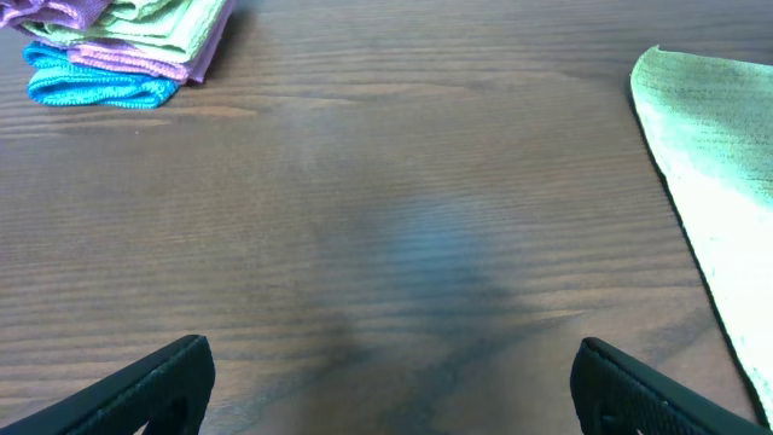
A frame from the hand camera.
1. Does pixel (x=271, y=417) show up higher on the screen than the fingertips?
no
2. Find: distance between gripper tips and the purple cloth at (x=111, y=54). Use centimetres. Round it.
28 cm
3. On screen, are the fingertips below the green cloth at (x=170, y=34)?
yes
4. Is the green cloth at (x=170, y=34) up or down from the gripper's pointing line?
up
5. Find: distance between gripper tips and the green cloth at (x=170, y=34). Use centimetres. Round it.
27 cm
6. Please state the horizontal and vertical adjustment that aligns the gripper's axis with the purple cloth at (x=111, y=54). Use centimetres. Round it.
left by 18 cm and up by 6 cm
